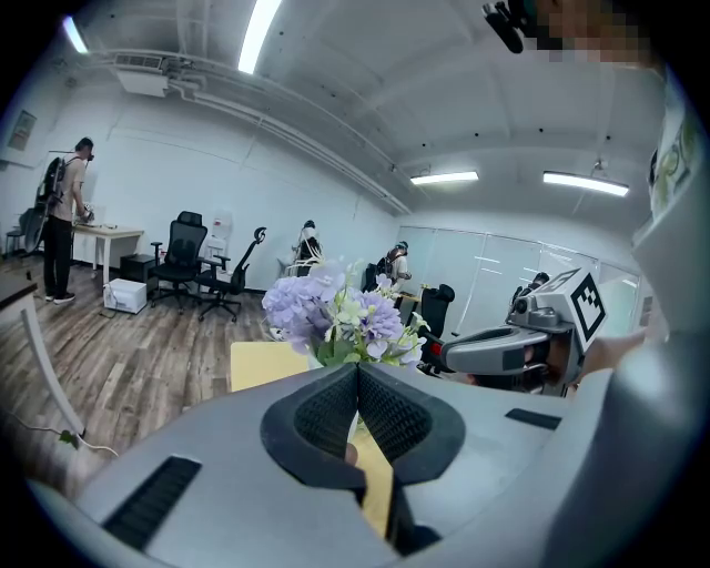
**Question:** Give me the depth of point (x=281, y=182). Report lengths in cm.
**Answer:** 296.5cm

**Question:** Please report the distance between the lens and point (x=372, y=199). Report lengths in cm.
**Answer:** 458.5cm

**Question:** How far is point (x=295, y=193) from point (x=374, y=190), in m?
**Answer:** 1.950m

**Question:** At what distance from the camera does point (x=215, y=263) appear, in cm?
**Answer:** 161.6cm

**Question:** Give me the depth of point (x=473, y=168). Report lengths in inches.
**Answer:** 120.2in

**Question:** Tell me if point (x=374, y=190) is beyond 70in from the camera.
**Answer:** yes

